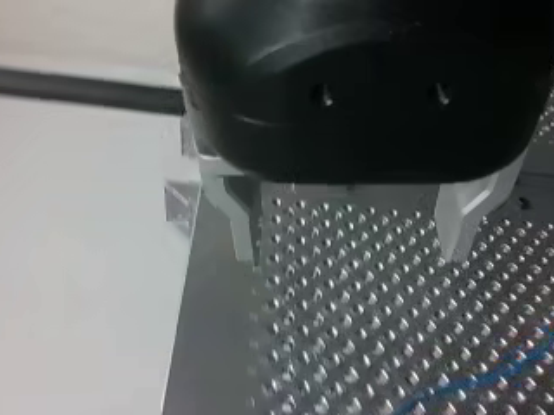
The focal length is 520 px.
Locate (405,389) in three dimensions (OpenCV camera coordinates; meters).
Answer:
(0.082, 0.116, 0.326)

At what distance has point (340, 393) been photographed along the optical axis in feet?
1.058

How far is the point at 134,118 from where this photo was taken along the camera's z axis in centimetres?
54.5

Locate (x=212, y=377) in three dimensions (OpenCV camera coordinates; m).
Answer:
(-0.040, 0.104, 0.322)

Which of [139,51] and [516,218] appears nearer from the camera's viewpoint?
[516,218]

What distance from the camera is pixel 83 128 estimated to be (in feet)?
1.705

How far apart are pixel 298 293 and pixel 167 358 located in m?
0.098

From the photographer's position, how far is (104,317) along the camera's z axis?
35.6cm

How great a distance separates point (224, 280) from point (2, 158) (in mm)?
243

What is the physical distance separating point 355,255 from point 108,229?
0.194 metres

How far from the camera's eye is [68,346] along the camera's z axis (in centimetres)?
33.7

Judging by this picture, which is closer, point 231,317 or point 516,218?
point 231,317

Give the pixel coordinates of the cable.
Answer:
(546, 344)

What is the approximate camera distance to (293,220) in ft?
1.384

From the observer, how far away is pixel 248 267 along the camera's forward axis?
38.4 cm

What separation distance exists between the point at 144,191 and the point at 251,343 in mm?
184

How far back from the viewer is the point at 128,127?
1.740 feet

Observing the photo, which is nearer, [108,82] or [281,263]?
[281,263]
